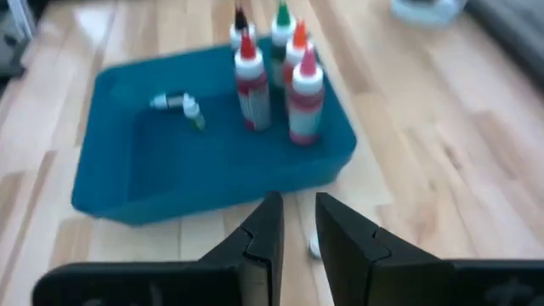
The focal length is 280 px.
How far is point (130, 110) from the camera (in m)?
0.361
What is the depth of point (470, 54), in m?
0.384
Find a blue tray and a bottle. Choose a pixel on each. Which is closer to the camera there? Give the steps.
Blue tray: at (163, 171), depth ~ 32.1 cm
Bottle: at (252, 81), depth ~ 27.0 cm
Compare the depths: 27.0 < 32.1
Closer to the camera: bottle
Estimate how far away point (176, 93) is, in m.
0.363
